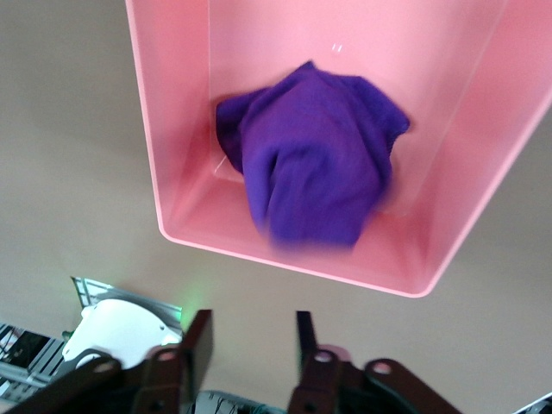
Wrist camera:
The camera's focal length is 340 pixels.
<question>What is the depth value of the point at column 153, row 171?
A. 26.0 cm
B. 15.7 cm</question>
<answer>A. 26.0 cm</answer>
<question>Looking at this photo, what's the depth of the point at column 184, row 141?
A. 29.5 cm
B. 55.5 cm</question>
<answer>A. 29.5 cm</answer>
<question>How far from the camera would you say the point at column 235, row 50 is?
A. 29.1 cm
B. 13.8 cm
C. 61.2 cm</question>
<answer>A. 29.1 cm</answer>
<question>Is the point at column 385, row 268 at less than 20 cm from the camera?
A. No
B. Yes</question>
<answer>A. No</answer>
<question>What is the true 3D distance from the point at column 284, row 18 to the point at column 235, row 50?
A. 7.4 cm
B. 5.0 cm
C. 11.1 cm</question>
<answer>B. 5.0 cm</answer>
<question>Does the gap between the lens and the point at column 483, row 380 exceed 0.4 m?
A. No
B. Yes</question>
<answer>B. Yes</answer>
